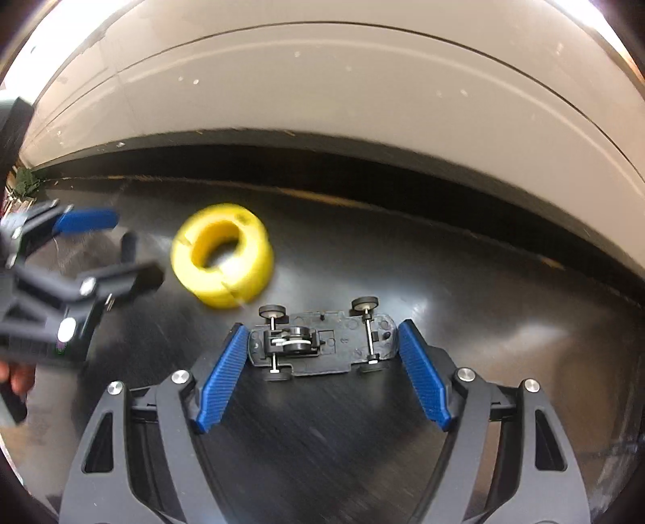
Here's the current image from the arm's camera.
Give the depth of point [421, 307] relative to the camera.
Answer:
I'd say 131mm.
What distance separates point [204, 396] from the camera?
Answer:
About 65mm.
What distance is point [225, 321] from the camera at?
Answer:
Close to 128mm.
I'd like the distance from the camera to point [500, 251].
Answer:
147mm or so.
From point [411, 135], how far is point [225, 321]?
Answer:
That's roughly 148mm.
